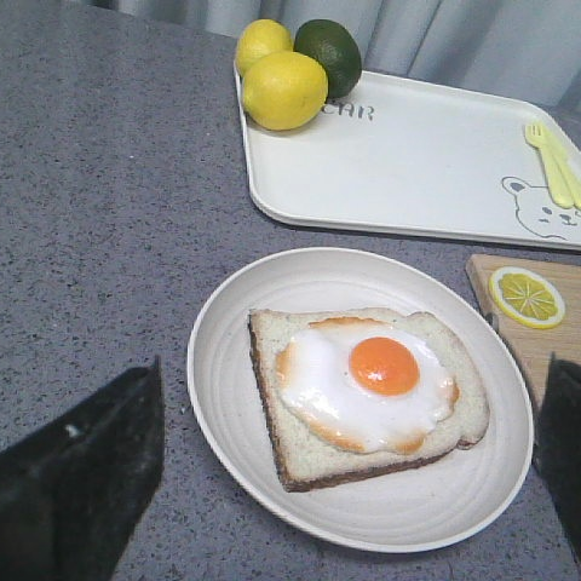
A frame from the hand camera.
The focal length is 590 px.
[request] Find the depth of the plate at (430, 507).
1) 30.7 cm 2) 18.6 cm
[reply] 1) 30.7 cm
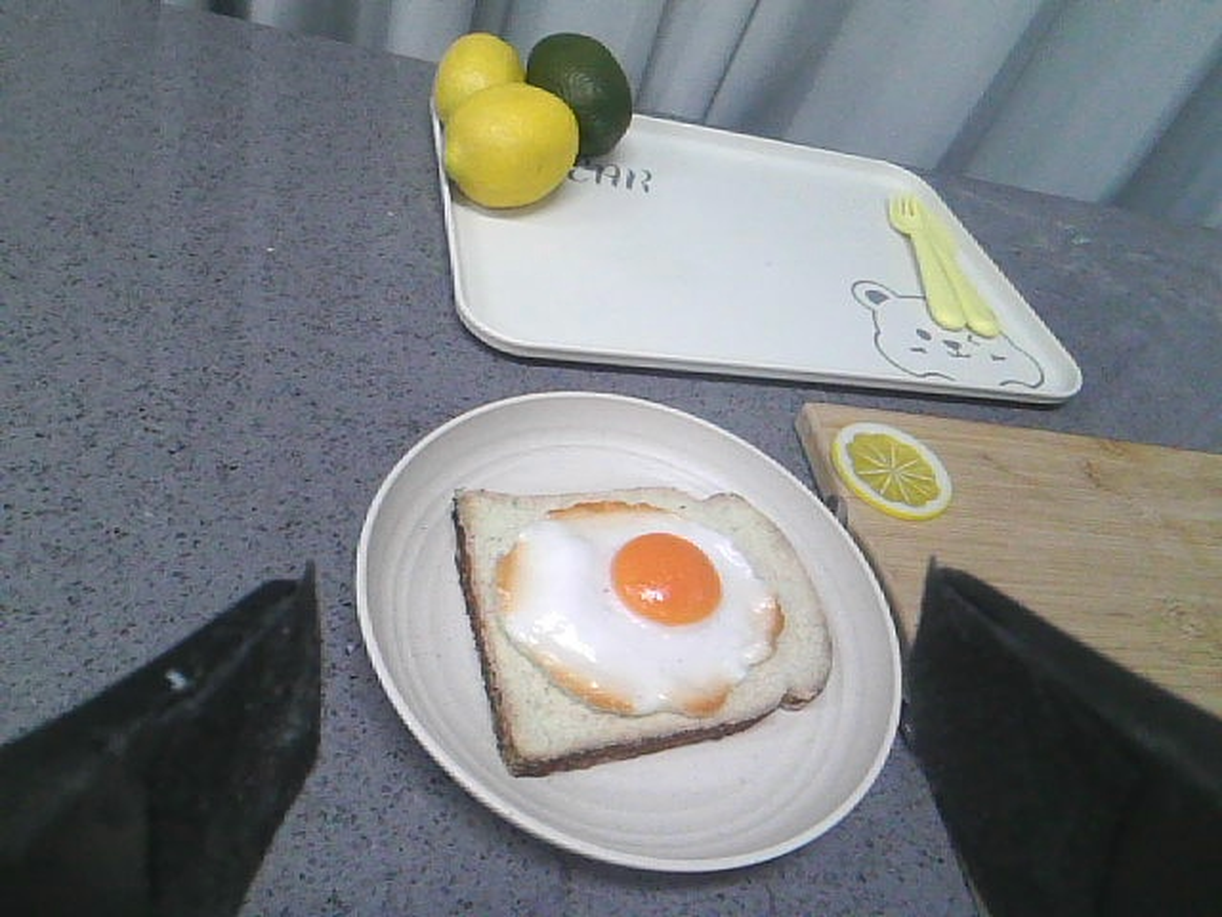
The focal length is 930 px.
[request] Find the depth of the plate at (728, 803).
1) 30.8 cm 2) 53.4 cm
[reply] 1) 30.8 cm
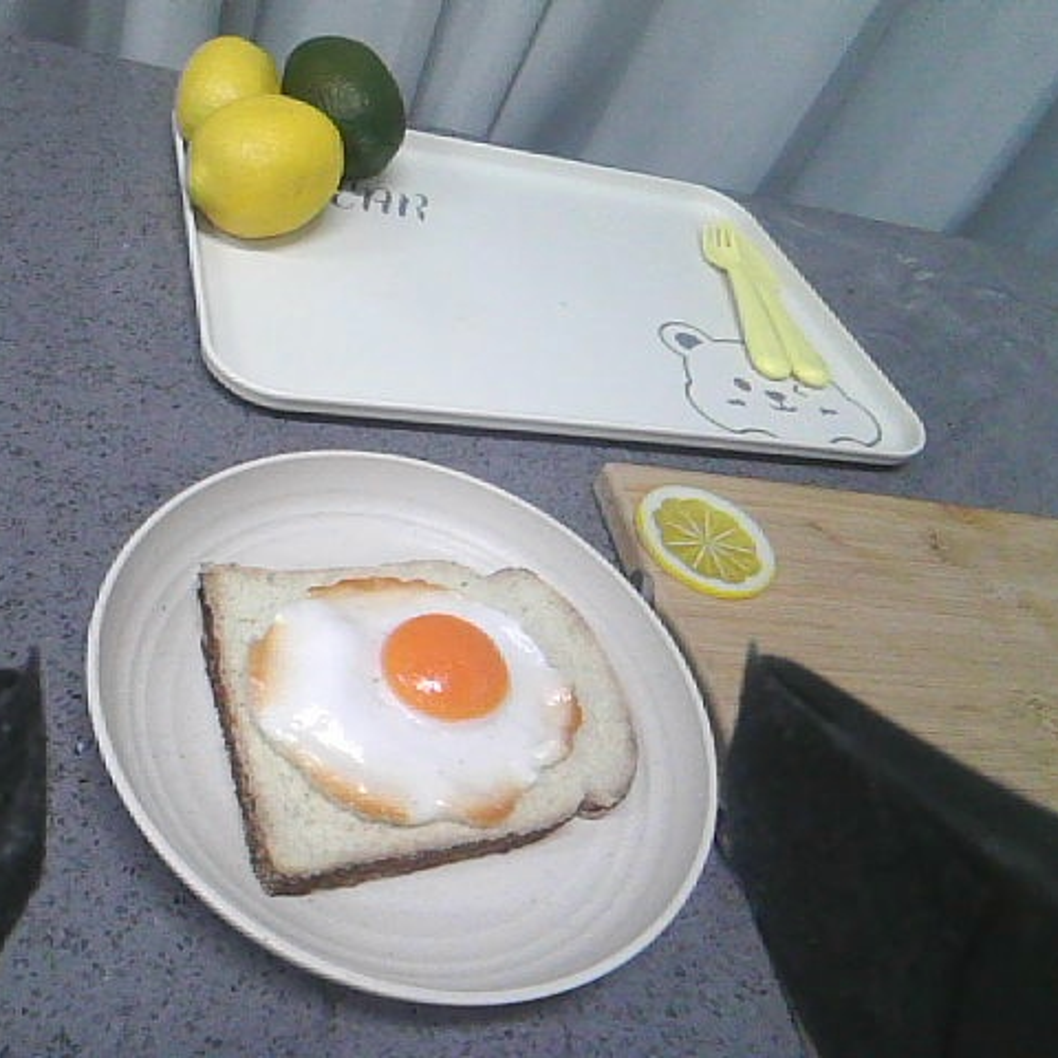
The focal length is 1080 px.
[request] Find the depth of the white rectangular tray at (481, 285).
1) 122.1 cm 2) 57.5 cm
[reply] 2) 57.5 cm
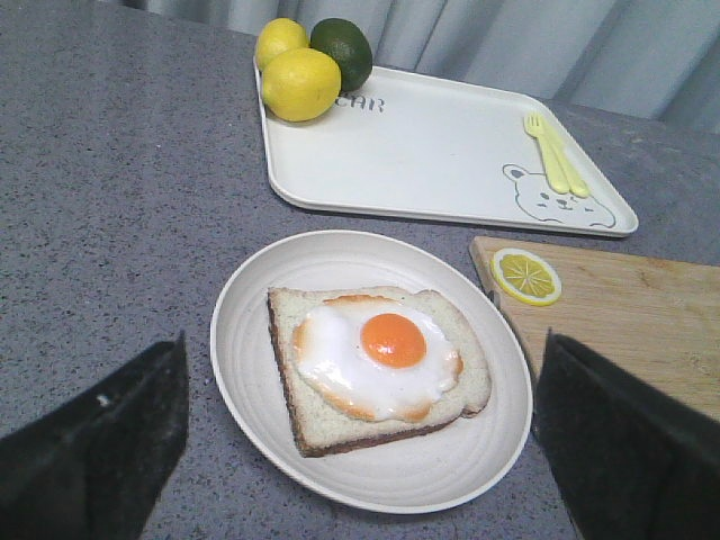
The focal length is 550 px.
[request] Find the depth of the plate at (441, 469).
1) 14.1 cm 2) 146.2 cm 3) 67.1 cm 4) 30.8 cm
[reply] 4) 30.8 cm
